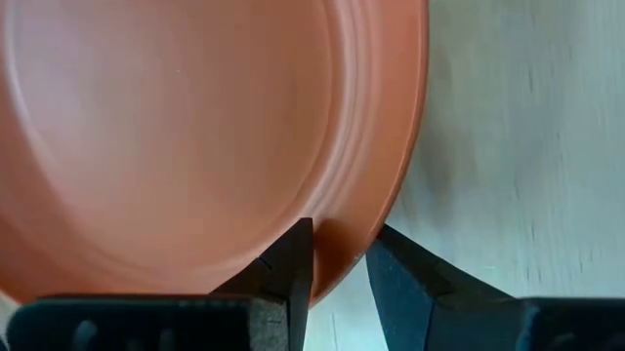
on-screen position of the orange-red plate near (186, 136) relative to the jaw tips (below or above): above
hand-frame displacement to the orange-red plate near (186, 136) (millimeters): left by 58, up by 30, forward by 20
